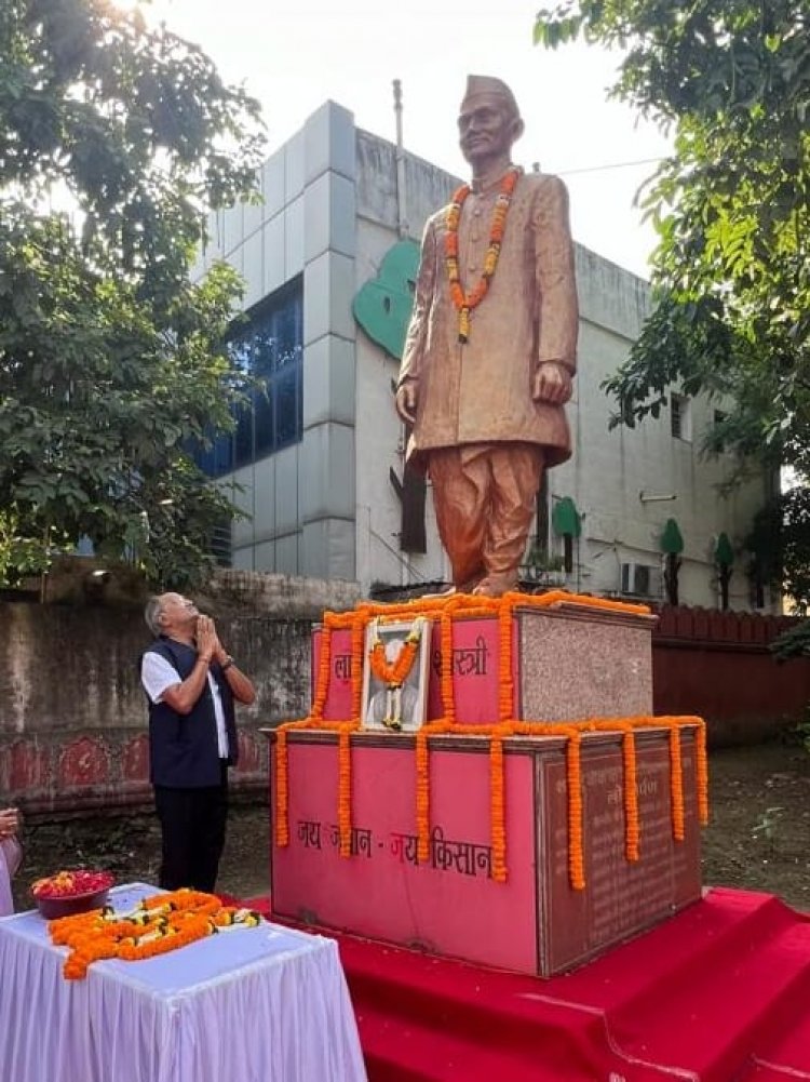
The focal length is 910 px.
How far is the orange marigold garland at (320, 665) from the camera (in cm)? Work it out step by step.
Opposite edges: (321, 623), (320, 719)
Actual size ≈ 41.4 cm
Size in pixels = sqrt((321 - 320)^2 + (719 - 623)^2) = 96 px
Depth = focal length * actual size / size in pixels = 910 * 41.4 / 96 = 392.4 cm
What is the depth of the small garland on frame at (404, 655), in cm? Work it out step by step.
Opposite edges: (417, 619), (390, 688)
Actual size ≈ 28.7 cm
Size in pixels = sqrt((417 - 390)^2 + (688 - 619)^2) = 74 px
Depth = focal length * actual size / size in pixels = 910 * 28.7 / 74 = 352.9 cm
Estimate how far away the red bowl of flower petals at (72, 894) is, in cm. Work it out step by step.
Opposite edges: (33, 902), (114, 879)
Actual size ≈ 23.8 cm
Size in pixels = sqrt((114 - 33)^2 + (902 - 879)^2) = 84 px
Depth = focal length * actual size / size in pixels = 910 * 23.8 / 84 = 257.8 cm
